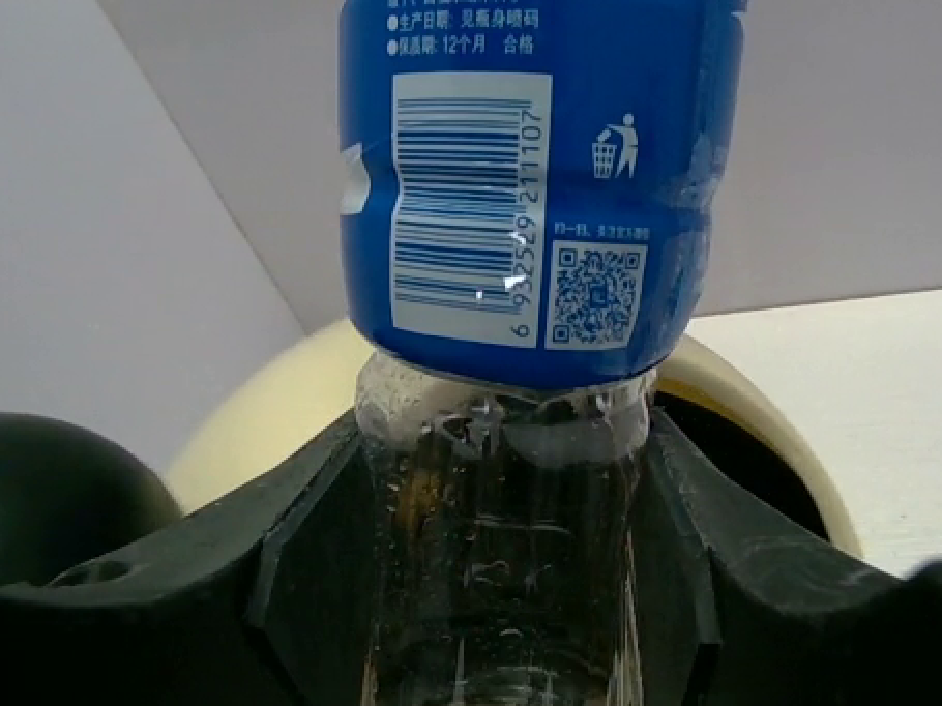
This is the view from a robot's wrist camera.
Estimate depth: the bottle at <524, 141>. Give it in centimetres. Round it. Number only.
10
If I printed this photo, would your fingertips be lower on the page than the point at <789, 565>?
no
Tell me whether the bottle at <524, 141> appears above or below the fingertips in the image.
above
